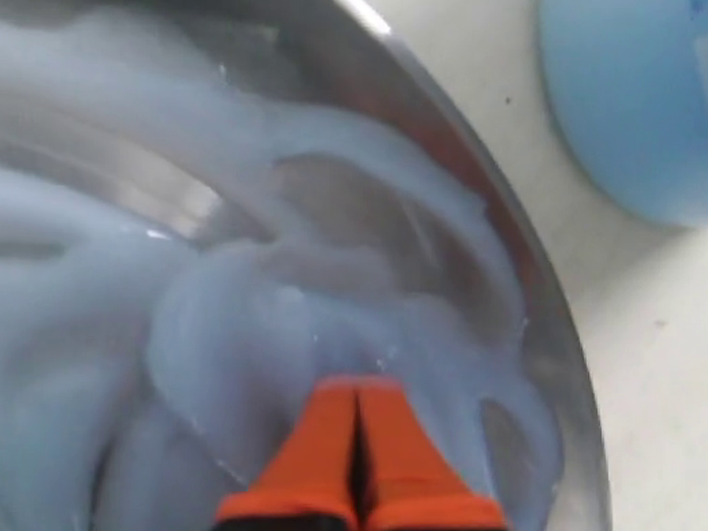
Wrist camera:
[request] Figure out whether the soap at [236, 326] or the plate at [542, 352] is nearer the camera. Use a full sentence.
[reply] Checking the plate at [542, 352] against the soap at [236, 326], the one with less depth is the soap.
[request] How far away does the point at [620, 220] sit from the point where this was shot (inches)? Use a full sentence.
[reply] The camera is separated from the point at [620, 220] by 6.1 in.
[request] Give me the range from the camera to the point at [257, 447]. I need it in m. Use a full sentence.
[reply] From the viewpoint of this photo, the point at [257, 447] is 0.121 m away.
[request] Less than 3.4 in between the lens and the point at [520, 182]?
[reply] No.
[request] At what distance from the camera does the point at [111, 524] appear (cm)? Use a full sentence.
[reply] The point at [111, 524] appears at a camera distance of 11.3 cm.
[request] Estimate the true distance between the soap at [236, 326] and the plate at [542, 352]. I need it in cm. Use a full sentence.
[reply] The vector from the soap at [236, 326] to the plate at [542, 352] has a length of 6.5 cm.
